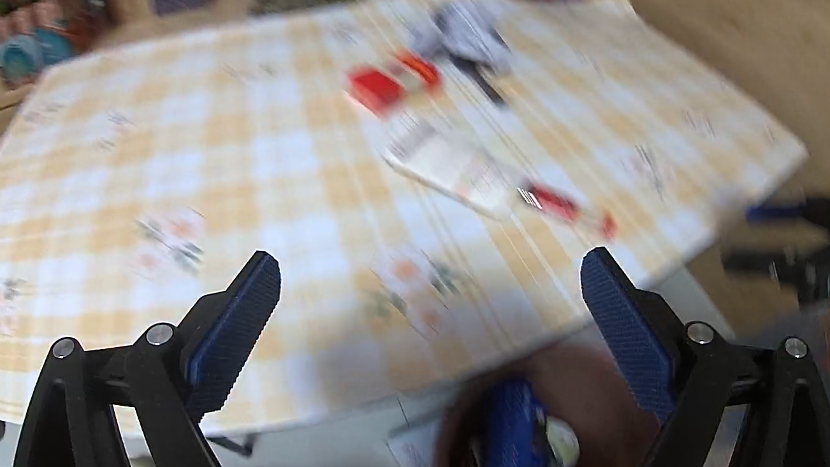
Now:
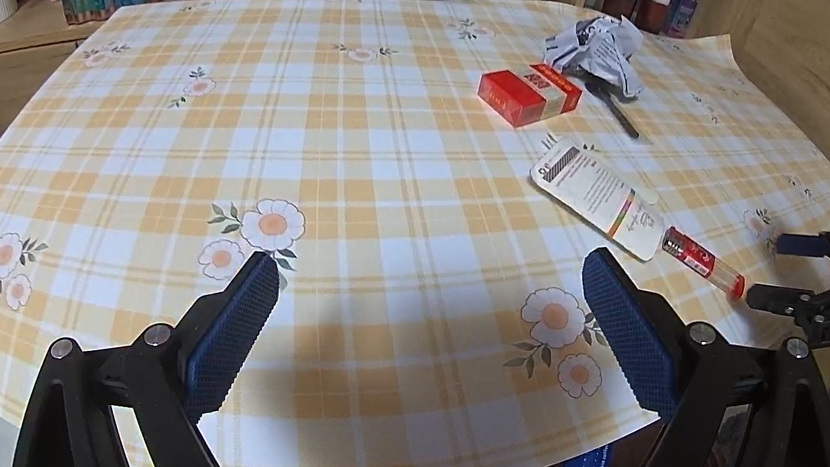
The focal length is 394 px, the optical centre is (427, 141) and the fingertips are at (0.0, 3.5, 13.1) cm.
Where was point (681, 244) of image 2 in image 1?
[540, 195]
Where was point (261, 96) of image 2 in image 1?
[169, 127]
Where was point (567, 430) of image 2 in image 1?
[421, 365]
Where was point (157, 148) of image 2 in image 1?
[92, 187]
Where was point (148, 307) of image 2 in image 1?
[102, 309]
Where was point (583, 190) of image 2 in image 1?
[434, 162]
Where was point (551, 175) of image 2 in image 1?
[405, 153]
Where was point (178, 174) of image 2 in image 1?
[110, 204]
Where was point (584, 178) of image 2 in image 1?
[435, 151]
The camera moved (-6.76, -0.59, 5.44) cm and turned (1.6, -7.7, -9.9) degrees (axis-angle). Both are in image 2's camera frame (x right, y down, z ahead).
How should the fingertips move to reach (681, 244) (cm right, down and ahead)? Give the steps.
Match in image 1: (540, 195)
Lens distortion: too large to triangulate
Depth by eye ≈ 23.9 cm
Right of the camera ≈ 18.7 cm
Down from the camera ≈ 7.6 cm
Offset = (right, down, depth) - fingertips = (18.7, 7.6, 23.9) - (0.0, 3.5, 13.1) = (18.7, 4.1, 10.8) cm
Is that point where the fingertips would close? no
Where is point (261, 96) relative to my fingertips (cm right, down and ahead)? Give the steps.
Match in image 1: (169, 127)
Lens distortion: too large to triangulate
Depth by eye ≈ 31.5 cm
Right of the camera ≈ -14.3 cm
Down from the camera ≈ -3.9 cm
Offset = (right, down, depth) - fingertips = (-14.3, -3.9, 31.5) - (0.0, 3.5, 13.1) = (-14.3, -7.4, 18.4) cm
Is that point where the fingertips would close? no
